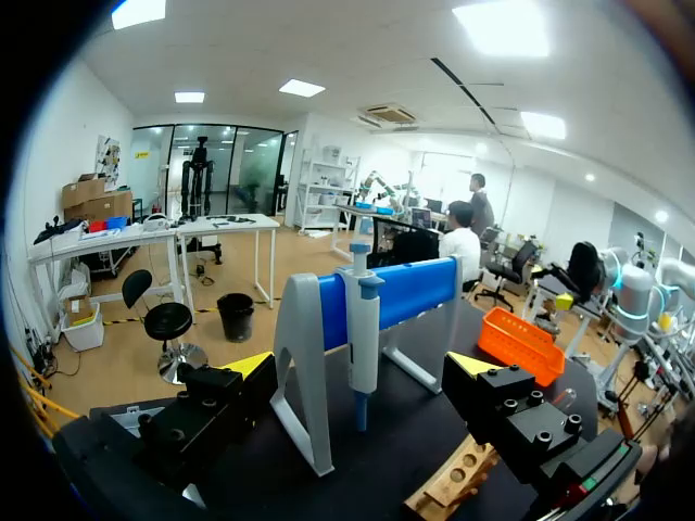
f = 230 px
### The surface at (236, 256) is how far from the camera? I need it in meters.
2.81

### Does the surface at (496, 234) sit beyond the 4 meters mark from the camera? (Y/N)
N

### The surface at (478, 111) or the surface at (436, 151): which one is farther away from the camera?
surface at (436, 151)

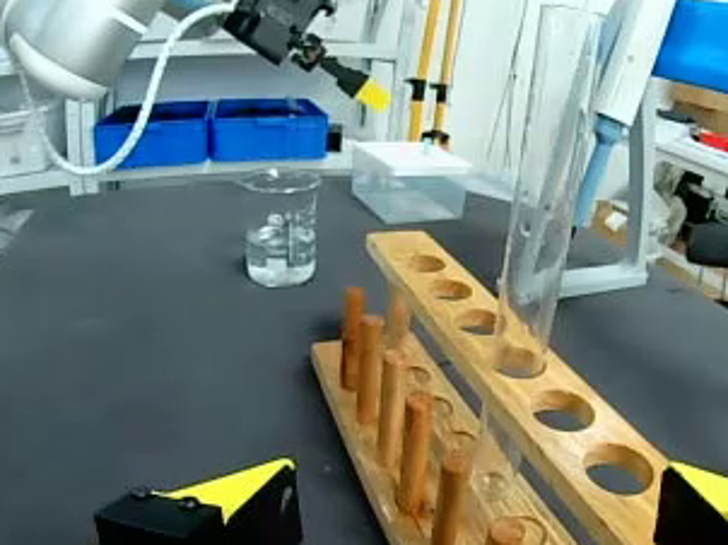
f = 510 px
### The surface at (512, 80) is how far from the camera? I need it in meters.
2.49

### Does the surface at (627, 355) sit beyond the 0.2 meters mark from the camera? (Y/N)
Y

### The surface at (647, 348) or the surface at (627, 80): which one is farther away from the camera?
surface at (647, 348)

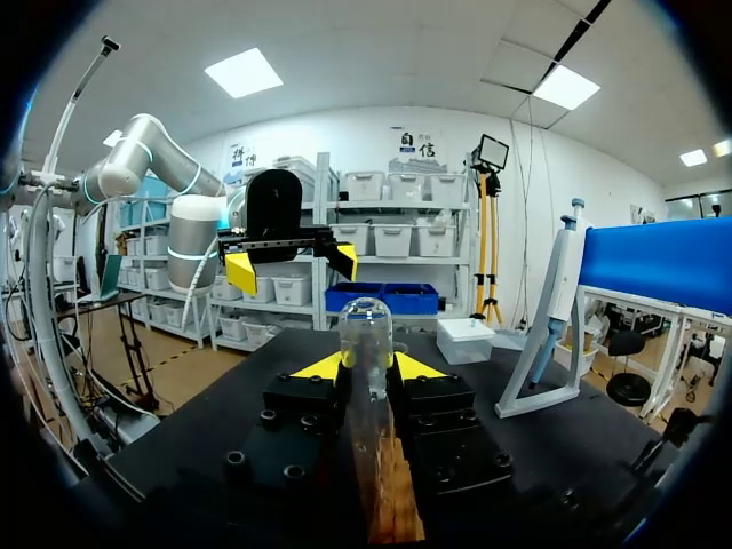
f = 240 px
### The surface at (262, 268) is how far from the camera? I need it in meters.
2.30

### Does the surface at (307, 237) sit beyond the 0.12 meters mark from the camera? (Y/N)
Y

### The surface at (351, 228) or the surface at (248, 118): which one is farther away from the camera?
surface at (248, 118)

